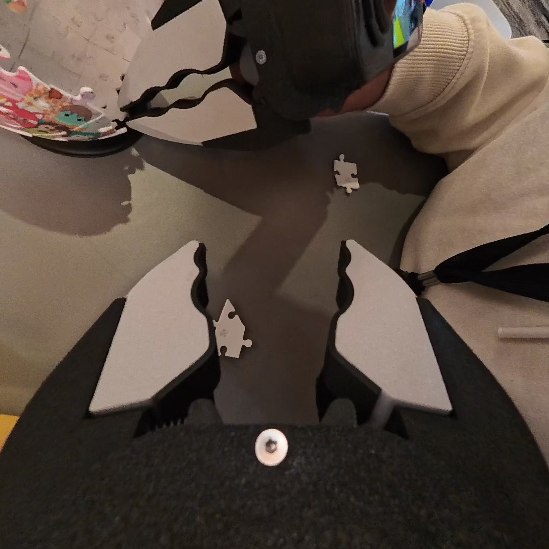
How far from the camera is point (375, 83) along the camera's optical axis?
186 millimetres

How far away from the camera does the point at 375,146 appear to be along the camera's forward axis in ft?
0.938

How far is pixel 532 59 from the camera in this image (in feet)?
0.730

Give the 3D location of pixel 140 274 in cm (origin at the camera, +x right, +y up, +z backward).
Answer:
(-9.2, 0.0, -18.4)

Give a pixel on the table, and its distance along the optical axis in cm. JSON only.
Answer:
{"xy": [43, 253], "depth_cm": 16.5}

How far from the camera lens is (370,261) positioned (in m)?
0.108

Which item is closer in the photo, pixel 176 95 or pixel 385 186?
pixel 176 95

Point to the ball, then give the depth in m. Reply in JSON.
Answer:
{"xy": [60, 29], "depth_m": 0.131}

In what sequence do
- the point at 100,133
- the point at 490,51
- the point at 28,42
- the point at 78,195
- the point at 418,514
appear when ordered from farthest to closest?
1. the point at 490,51
2. the point at 78,195
3. the point at 100,133
4. the point at 28,42
5. the point at 418,514

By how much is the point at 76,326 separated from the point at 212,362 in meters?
0.142

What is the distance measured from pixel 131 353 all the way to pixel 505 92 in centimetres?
33.9

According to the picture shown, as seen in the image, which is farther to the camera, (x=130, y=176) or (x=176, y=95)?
(x=176, y=95)

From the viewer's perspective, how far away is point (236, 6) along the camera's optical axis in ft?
0.416

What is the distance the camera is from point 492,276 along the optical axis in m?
0.190

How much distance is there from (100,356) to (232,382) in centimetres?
14.1

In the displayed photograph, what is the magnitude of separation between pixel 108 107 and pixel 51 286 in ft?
0.379

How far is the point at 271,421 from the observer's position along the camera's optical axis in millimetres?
207

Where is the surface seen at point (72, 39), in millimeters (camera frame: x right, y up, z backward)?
(-106, 124, -135)

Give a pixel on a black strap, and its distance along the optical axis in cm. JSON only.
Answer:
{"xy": [508, 274], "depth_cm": 18.3}

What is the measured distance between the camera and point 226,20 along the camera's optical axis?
131 millimetres
